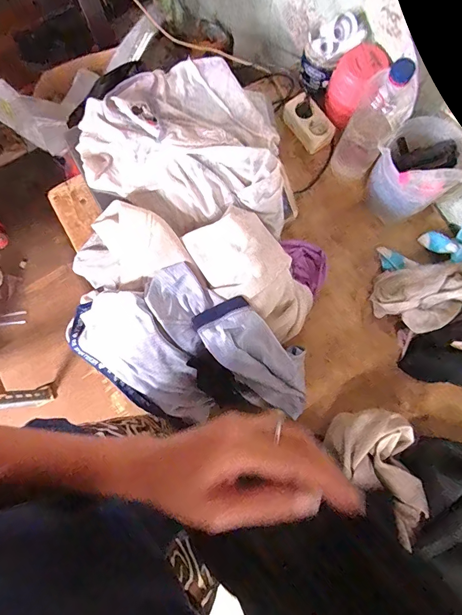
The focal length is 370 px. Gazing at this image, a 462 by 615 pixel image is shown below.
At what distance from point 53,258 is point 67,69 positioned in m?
0.62

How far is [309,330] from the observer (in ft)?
2.25

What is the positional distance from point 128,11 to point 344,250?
132.4 cm

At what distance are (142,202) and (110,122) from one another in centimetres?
14.1

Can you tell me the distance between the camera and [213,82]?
0.65 m

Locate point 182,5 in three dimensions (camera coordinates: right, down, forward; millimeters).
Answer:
(-173, -1089, 1315)

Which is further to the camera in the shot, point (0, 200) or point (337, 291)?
point (0, 200)

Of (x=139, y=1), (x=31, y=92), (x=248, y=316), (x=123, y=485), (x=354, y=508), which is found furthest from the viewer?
(x=139, y=1)

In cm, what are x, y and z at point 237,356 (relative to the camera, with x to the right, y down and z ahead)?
(1.0, 7.4, 55.0)

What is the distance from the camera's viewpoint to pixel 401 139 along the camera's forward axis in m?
0.62

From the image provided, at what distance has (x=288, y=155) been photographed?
761 millimetres

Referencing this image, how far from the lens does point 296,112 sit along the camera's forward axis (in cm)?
71.7

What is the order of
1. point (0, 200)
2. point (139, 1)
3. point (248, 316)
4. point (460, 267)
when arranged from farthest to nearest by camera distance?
point (0, 200)
point (139, 1)
point (460, 267)
point (248, 316)

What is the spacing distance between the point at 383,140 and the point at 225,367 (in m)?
0.45

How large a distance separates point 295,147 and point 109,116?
14.29 inches

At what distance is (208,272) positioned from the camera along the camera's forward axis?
0.56 m

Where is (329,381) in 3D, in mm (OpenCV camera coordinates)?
(179, 135, 665)

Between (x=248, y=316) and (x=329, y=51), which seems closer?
(x=248, y=316)

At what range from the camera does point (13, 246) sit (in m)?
1.37

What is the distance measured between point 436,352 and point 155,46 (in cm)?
159.2

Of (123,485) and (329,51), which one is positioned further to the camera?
(329,51)

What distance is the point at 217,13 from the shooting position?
3.762 feet

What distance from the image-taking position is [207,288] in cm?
56.8
